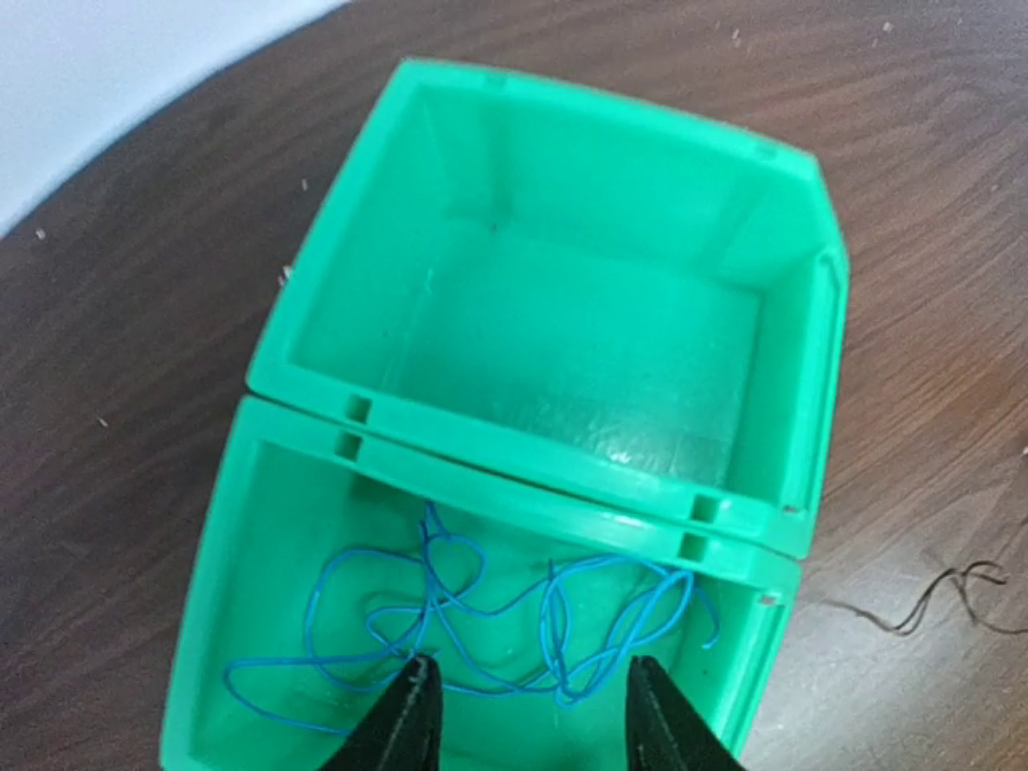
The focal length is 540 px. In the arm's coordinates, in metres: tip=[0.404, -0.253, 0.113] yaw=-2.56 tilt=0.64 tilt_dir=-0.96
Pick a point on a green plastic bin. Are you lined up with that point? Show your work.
Green plastic bin: at (572, 289)
Going straight down, the gripper lands at: (540, 601)
Gap right in the image ≈ 0.014 m
Gap up in the image ≈ 0.124 m
Image right, in the arm's axes = (cos(yaw), sin(yaw)) = (cos(-2.56), sin(-2.56)) = (-0.836, -0.549)
Image up, in the arm's axes = (-sin(yaw), cos(yaw)) = (0.549, -0.836)
Move = gap right × image right + gap up × image up = 0.014 × (-0.836, -0.549) + 0.124 × (0.549, -0.836) = (0.056, -0.111) m
Goal = tip + move = (0.404, -0.253) + (0.056, -0.111) = (0.460, -0.364) m
Length of the move = √(0.056² + (-0.111)²) = 0.124 m
Lined up (within 0.02 m)? 0.124 ≥ 0.02, so no
